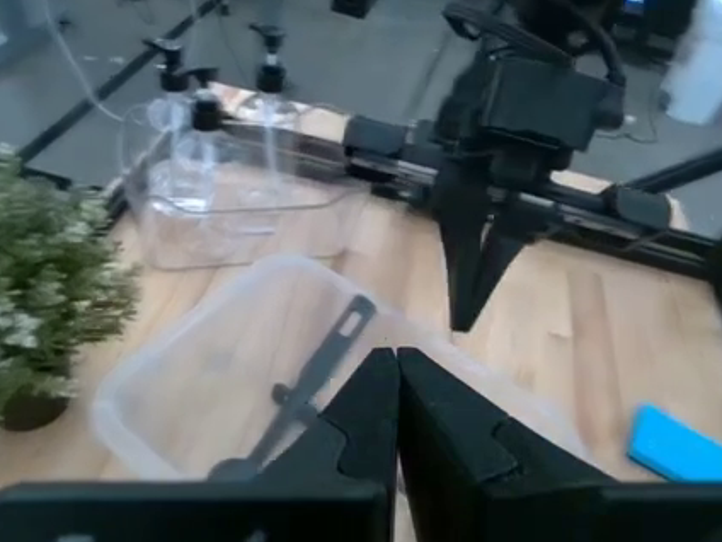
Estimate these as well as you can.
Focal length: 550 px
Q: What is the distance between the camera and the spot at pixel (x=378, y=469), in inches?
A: ~2.4 in
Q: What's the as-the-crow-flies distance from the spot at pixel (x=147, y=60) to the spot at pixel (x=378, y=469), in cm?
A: ~298.4 cm
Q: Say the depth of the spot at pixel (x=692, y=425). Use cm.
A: ~55.3 cm
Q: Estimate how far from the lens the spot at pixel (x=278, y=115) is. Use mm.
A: ~600 mm
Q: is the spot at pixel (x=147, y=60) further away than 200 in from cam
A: No
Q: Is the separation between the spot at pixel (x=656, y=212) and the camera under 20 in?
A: Yes
